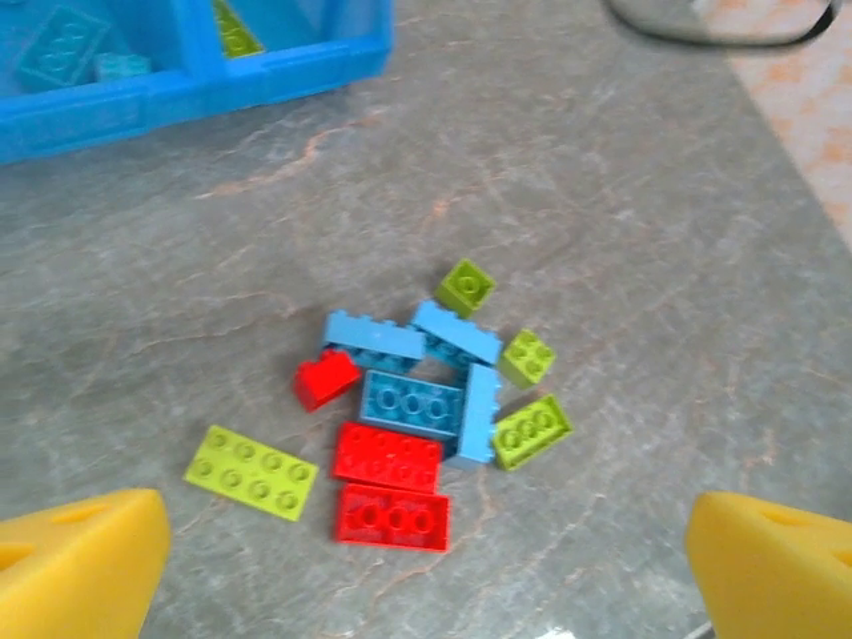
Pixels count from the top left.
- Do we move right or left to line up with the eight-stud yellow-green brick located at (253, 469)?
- Left!
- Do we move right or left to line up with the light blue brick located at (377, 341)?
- Left!
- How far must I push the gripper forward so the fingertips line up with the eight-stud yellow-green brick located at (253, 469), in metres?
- It's 0.151m.
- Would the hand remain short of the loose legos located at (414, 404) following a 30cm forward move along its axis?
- No
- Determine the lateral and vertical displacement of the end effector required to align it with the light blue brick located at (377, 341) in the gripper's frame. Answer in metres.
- Go 0.031m left and 0.083m down.
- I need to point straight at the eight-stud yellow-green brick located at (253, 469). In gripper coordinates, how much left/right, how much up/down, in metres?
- You'd move 0.094m left and 0.125m down.
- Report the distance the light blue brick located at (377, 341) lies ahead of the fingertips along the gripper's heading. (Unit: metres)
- The light blue brick located at (377, 341): 0.222m.
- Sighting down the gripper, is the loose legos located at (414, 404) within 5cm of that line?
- No
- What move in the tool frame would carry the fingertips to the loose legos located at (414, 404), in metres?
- Move the gripper 0.008m left, 0.123m down and 0.211m forward.
